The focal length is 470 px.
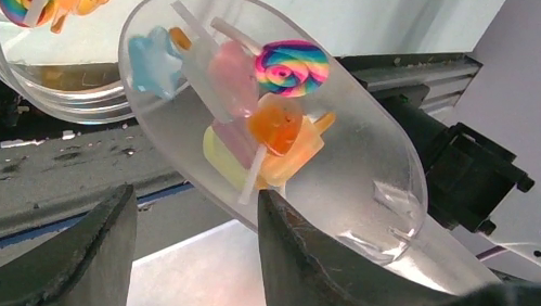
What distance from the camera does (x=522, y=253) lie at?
419 mm

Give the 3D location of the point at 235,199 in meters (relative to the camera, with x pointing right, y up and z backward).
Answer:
(-0.012, -0.015, -0.157)

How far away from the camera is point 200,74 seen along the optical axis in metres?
0.15

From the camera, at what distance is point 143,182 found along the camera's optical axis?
10.81 inches

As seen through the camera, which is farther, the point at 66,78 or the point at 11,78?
the point at 66,78

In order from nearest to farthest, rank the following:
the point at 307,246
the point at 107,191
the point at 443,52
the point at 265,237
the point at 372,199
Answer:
the point at 307,246 < the point at 265,237 < the point at 372,199 < the point at 107,191 < the point at 443,52

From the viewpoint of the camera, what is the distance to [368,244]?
0.17m

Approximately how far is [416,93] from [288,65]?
1.426 ft

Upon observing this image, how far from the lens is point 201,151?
154 mm

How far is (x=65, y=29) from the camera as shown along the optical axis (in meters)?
0.17

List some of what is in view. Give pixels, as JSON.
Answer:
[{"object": "clear scoop", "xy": [373, 191]}, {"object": "clear jar", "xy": [9, 67]}]

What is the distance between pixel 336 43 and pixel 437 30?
0.20 m

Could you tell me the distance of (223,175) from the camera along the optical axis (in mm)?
156

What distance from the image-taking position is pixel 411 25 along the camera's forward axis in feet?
1.49

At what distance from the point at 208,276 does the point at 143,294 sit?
0.09m

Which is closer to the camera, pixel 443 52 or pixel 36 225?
pixel 36 225

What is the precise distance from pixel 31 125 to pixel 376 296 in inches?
6.95

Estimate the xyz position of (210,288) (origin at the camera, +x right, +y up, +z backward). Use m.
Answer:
(-0.061, -0.136, -0.467)
